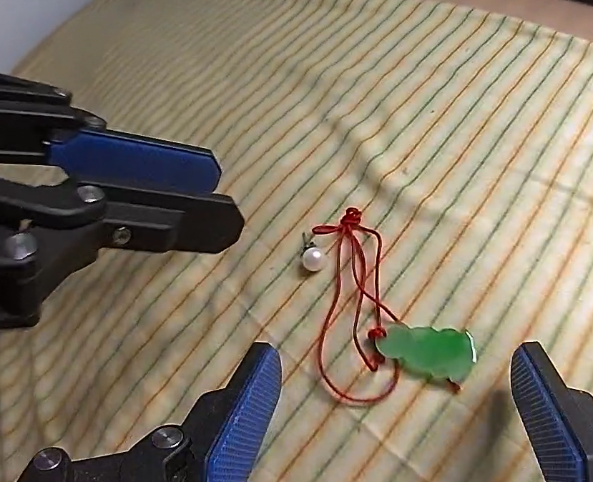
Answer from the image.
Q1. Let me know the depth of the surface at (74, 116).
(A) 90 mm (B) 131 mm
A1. B

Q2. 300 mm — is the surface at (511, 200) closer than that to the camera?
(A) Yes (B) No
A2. A

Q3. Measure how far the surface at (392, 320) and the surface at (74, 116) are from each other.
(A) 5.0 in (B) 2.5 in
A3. A

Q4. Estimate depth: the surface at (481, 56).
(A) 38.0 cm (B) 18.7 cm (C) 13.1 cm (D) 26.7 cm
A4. B

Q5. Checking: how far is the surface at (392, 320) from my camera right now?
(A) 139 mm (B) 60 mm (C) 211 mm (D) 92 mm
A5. A

